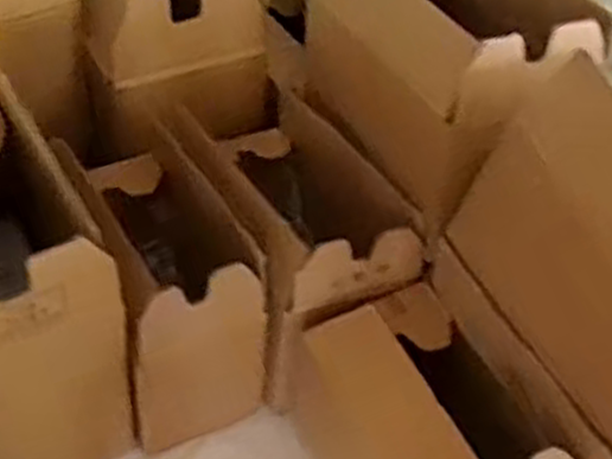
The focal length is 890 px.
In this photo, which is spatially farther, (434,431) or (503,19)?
(503,19)

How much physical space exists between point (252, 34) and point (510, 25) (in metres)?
0.183

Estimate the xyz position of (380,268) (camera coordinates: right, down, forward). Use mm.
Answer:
(45, 25, 569)

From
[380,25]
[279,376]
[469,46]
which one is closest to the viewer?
[469,46]

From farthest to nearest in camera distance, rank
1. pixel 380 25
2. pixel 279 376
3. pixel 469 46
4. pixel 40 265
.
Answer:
pixel 279 376
pixel 380 25
pixel 469 46
pixel 40 265

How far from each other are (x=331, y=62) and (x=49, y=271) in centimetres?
26.6

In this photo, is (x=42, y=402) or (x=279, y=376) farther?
(x=279, y=376)

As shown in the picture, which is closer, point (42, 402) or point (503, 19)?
point (42, 402)

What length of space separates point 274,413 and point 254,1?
0.984 feet

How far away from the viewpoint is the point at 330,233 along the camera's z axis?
2.110 feet

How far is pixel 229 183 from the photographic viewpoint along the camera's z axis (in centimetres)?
58.6

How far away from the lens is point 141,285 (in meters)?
0.533

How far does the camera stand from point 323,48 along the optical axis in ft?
2.073

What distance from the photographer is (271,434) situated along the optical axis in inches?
25.03

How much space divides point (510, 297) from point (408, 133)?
12.0 cm

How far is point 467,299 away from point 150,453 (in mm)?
248

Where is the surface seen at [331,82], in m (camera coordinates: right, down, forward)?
(0.017, -0.102, 0.635)

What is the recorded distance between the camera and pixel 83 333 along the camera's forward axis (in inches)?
19.71

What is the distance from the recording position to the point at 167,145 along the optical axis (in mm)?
611

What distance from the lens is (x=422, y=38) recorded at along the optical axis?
52.4 centimetres

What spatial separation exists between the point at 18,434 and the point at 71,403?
0.038m

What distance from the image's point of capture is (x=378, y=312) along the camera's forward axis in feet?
1.857

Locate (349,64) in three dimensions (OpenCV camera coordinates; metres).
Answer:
(0.027, -0.109, 0.602)
